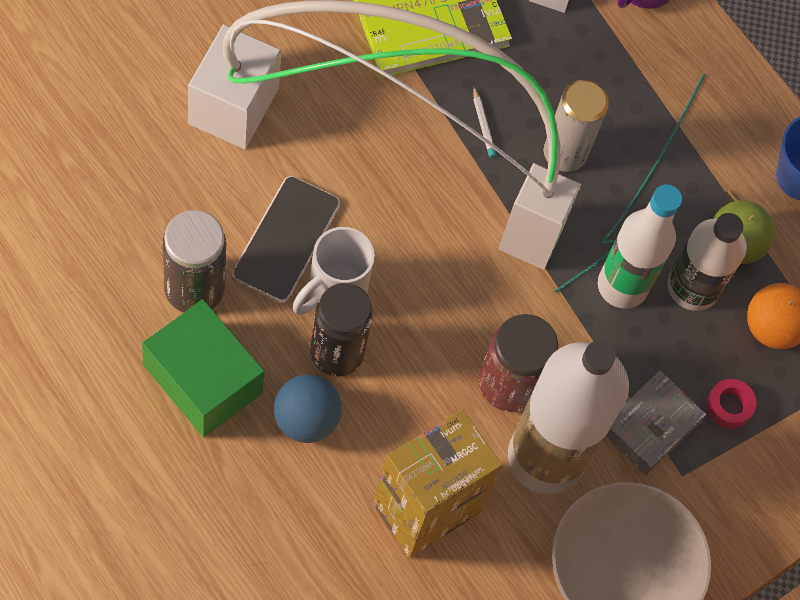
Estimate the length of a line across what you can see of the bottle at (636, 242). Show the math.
Real span: about 5.7 cm
Opposite edges: (619, 234), (667, 257)
Span in the image = sqrt((667 - 619)^2 + (257 - 234)^2) = 53 px
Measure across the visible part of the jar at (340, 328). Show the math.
Real span: about 5.8 cm
Opposite edges: (314, 324), (368, 334)
Span in the image = sqrt((368 - 314)^2 + (334 - 324)^2) = 55 px
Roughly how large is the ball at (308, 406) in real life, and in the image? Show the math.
Real span: about 7.2 cm
Opposite edges: (308, 375), (308, 442)
Span in the image = 442 - 375 = 67 px
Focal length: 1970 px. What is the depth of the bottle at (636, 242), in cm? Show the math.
Distance from the camera = focal length * real span / span in the image = 1970 * 5.7 / 53 = 211.9 cm
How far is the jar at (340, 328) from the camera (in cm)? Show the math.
Distance from the camera = focal length * real span / span in the image = 1970 * 5.8 / 55 = 207.7 cm
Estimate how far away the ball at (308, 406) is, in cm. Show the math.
Distance from the camera = focal length * real span / span in the image = 1970 * 7.2 / 67 = 211.7 cm
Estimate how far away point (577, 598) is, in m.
2.10
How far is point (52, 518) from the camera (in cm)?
209.7
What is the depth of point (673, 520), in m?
2.13
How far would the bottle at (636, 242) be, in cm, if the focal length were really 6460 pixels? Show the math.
Distance from the camera = focal length * real span / span in the image = 6460 * 5.7 / 53 = 694.8 cm
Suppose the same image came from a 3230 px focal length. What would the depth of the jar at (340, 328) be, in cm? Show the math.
Distance from the camera = focal length * real span / span in the image = 3230 * 5.8 / 55 = 340.6 cm
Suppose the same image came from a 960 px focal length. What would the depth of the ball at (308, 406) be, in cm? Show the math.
Distance from the camera = focal length * real span / span in the image = 960 * 7.2 / 67 = 103.2 cm
